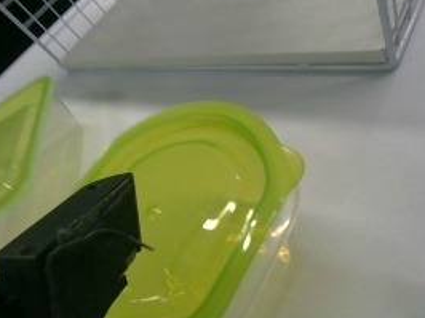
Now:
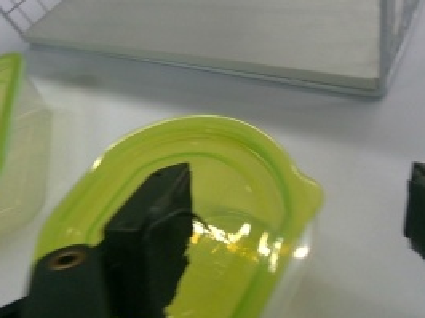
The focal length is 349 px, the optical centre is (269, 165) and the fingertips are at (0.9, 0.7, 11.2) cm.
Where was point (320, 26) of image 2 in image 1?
[325, 7]
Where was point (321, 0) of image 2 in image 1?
out of view
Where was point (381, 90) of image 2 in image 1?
[391, 62]
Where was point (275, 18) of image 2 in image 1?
[282, 7]
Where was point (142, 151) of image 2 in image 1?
[139, 147]
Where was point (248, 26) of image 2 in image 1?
[257, 20]
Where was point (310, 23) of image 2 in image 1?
[315, 6]
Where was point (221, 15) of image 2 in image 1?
[232, 14]
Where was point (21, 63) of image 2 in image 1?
[50, 84]
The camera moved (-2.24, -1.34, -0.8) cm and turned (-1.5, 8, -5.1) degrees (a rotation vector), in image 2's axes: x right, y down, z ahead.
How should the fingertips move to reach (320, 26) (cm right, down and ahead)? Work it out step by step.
In image 1: (325, 7)
Lens distortion: small
With the camera's turn undone = (325, 7) rotated by (1.5, -8, 5.1) degrees = (290, 2)
Shift in x = 290 - 320 = -30 px
Pixels from centre = 290 - 269 = 21 px
Depth = (focal length * move right - pixels from centre * move ahead) / shift = (349 * (-2.24) - 21 * (-0.8)) / (-30) = (-781.76 - (-16.8)) / (-30) = -764.96 / (-30) = 25.5 cm
Right of the camera ~ 3.8 cm
Down from the camera ~ -10.3 cm
From the fingertips = (right, down, depth) - fingertips = (3.8, -10.3, 25.5) - (0.9, 0.7, 11.2) = (2.9, -11.0, 14.3) cm
Would closing now pinch that exact spot? no
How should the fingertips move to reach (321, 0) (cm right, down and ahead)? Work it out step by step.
In image 1: out of view, so can't triangulate
Estimated depth ~ 27.2 cm
Right of the camera = (x - centre x) * depth / focal length = (321 - 269) * 27.2 / 349 = 4.1 cm
Down from the camera = (y - centre y) * depth / focal length = (0 - 165) * 27.2 / 349 = -12.9 cm
From the fingertips = (right, down, depth) - fingertips = (4.1, -12.9, 27.2) - (0.9, 0.7, 11.2) = (3.2, -13.6, 16.0) cm
Would closing now pinch that exact spot? no
